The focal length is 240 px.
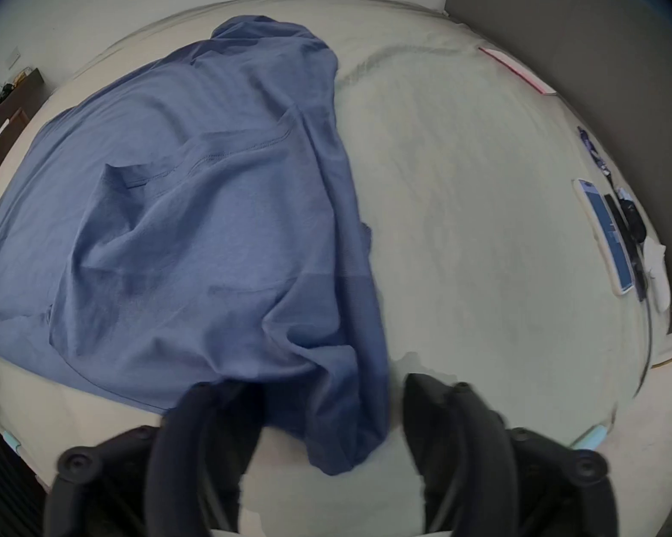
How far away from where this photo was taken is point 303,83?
0.253 metres

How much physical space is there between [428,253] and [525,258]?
0.093 m

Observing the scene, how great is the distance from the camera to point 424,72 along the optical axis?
235 mm

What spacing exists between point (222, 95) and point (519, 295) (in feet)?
1.350

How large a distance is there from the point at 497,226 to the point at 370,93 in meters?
0.174

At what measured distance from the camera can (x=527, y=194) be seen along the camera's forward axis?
17.9cm

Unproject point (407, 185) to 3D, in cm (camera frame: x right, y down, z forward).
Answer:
(5.3, -6.1, 16.8)

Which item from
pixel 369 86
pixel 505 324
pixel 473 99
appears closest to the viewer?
pixel 505 324

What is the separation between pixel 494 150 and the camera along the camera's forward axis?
189 millimetres

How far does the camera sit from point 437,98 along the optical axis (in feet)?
0.684

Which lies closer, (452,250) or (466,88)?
(452,250)

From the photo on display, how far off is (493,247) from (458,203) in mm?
43

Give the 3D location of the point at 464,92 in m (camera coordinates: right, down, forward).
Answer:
(0.166, -0.227, 0.230)

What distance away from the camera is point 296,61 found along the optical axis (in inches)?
9.03

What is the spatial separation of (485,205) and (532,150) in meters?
0.150

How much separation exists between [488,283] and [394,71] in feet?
0.847

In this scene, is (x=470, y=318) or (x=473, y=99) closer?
(x=470, y=318)

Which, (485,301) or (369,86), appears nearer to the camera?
(485,301)

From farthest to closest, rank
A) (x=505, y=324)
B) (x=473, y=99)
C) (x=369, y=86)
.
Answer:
(x=473, y=99) > (x=369, y=86) > (x=505, y=324)

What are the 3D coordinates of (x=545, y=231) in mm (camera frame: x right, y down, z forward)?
(194, -35, 169)

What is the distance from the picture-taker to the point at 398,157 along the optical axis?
17.5 cm

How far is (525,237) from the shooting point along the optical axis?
164mm

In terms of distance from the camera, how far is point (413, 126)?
0.183m
